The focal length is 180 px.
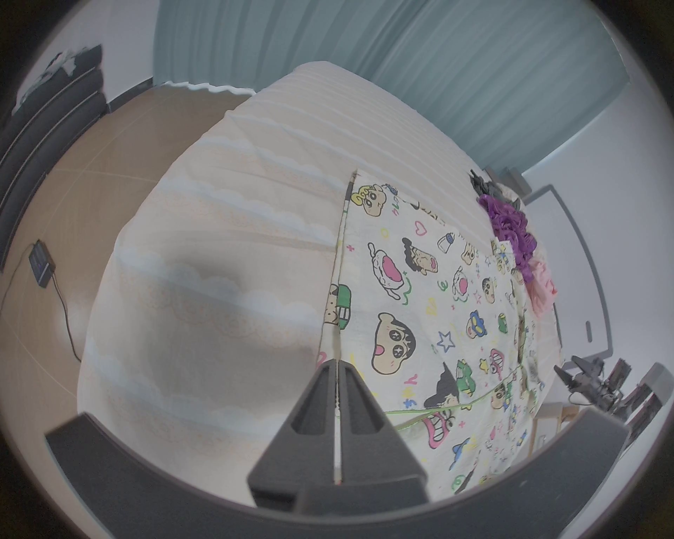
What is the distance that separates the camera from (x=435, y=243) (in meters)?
0.241

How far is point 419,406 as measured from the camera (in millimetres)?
122

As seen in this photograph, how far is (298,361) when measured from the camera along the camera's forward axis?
0.374ft

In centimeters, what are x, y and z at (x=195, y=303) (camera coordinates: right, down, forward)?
(-9.1, 2.2, 9.9)

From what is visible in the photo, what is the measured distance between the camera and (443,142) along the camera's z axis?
2.170ft

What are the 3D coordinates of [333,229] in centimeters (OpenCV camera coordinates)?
(-0.3, -3.8, 17.1)

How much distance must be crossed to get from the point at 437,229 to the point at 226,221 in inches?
10.47

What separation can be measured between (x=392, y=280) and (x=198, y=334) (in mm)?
167

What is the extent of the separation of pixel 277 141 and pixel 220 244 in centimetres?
15.7

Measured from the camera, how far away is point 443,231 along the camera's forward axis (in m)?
0.247

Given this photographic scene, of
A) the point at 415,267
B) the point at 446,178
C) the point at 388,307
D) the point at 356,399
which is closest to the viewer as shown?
the point at 356,399

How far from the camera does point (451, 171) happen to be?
47.6 centimetres

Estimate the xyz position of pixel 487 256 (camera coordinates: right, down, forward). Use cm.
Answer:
(32.3, -2.7, 31.9)

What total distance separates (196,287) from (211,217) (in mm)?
58

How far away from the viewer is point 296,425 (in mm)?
50

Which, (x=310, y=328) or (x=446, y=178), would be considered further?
(x=446, y=178)

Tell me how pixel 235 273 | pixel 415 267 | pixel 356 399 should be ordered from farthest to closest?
pixel 415 267 → pixel 235 273 → pixel 356 399

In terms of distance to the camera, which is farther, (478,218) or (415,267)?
(478,218)

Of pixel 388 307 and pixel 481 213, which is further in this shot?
pixel 481 213

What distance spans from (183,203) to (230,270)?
0.250 ft

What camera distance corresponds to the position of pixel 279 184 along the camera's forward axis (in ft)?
0.546

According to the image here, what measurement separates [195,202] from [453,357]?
301mm

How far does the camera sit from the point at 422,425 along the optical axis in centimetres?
11.6
